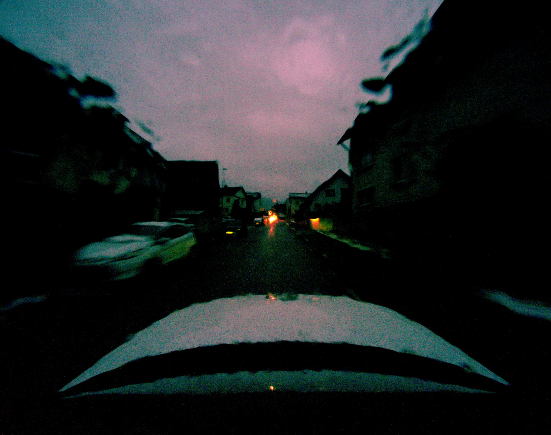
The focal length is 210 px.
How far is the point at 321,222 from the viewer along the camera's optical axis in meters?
20.6

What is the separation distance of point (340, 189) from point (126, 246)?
126ft

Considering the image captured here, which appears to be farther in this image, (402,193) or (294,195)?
(294,195)

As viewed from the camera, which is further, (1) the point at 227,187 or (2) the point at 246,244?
(1) the point at 227,187

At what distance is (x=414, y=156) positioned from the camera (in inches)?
350

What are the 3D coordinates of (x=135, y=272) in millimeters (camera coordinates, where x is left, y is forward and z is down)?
(3305, 4752, 1281)

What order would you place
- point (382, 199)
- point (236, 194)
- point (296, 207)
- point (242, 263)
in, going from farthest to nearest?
point (296, 207)
point (236, 194)
point (382, 199)
point (242, 263)

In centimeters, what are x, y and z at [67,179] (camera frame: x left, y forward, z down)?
(1212, 1180, -209)

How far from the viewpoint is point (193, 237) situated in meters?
7.71

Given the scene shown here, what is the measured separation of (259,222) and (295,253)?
3093 cm

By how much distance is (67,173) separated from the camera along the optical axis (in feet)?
38.7

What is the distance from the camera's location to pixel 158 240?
18.5 ft

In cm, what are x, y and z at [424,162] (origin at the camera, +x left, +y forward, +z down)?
(-585, 831, -213)

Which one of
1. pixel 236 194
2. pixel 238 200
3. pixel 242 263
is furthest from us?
pixel 236 194

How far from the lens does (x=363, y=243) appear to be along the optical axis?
9.61 m

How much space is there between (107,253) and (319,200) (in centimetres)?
3509

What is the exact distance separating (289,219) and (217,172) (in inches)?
1829

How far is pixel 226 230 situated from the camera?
15.8 meters

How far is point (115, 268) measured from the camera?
453 centimetres

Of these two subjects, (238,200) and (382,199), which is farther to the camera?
(238,200)

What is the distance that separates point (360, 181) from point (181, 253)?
1212cm

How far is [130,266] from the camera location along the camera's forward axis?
15.4 feet

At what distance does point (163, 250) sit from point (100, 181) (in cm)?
1271
